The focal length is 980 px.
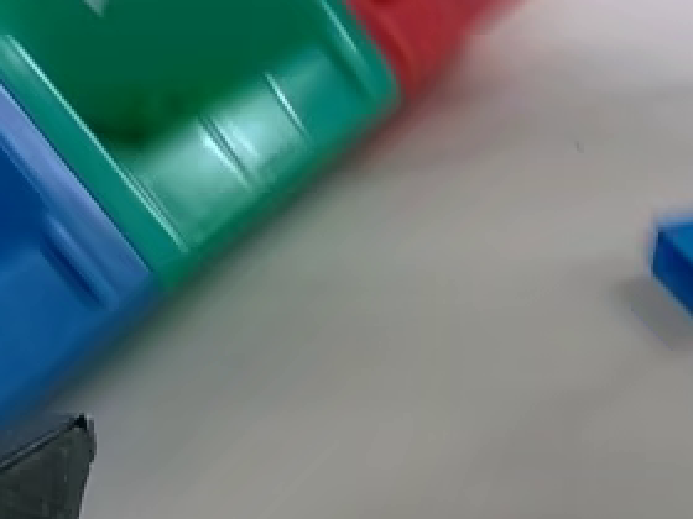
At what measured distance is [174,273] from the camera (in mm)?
236

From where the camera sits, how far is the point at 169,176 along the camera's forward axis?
0.246 m

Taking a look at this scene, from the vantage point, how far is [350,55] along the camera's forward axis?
30.3 centimetres

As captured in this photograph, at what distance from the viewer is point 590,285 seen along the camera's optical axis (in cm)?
27.3

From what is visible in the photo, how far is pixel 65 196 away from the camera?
0.738ft

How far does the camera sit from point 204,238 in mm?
244

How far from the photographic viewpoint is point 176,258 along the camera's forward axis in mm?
236

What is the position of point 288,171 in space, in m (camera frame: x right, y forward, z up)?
(-0.016, 0.272, 0.023)

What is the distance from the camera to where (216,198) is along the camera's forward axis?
0.252 meters

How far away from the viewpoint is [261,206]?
0.264m
